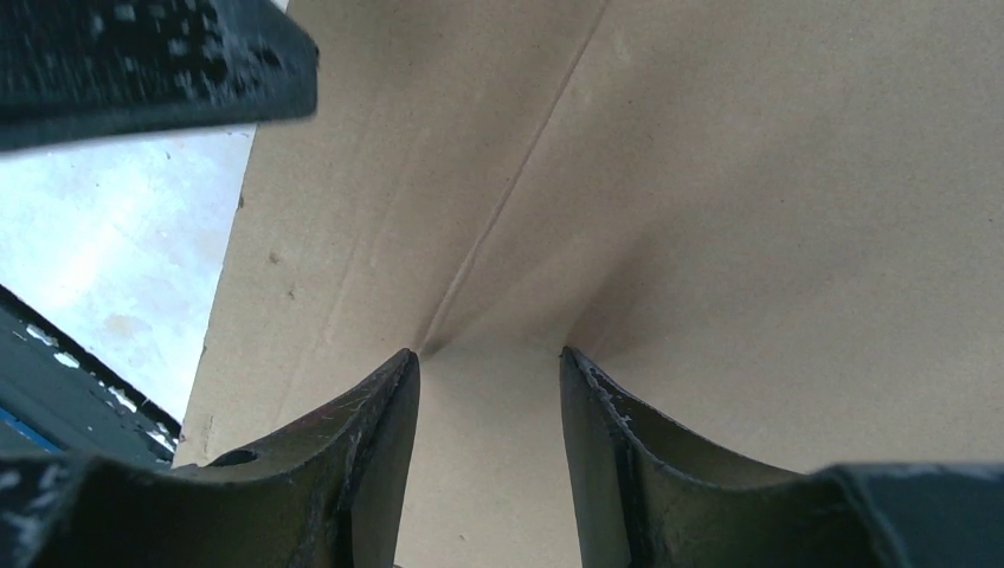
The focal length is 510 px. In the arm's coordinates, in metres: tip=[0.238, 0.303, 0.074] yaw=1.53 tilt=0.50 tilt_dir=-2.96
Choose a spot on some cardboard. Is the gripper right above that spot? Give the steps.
Cardboard: at (670, 184)
Where the gripper would land: (489, 356)
Error right in the image ~ 0.045 m
Error up in the image ~ 0.053 m
Image right, in the arm's axes = (cos(yaw), sin(yaw)) = (cos(1.53), sin(1.53)) = (0.041, 0.999)
Image up, in the arm's axes = (-sin(yaw), cos(yaw)) = (-0.999, 0.041)
Move = error right * image right + error up * image up = 0.045 * (0.041, 0.999) + 0.053 * (-0.999, 0.041) = (-0.051, 0.047) m
Target = tip + move = (0.238, 0.303) + (-0.051, 0.047) = (0.187, 0.350) m
Length of the move = sqrt((-0.051)**2 + 0.047**2) = 0.069 m
Lined up (within 0.02 m)? 0.069 >= 0.02, so no
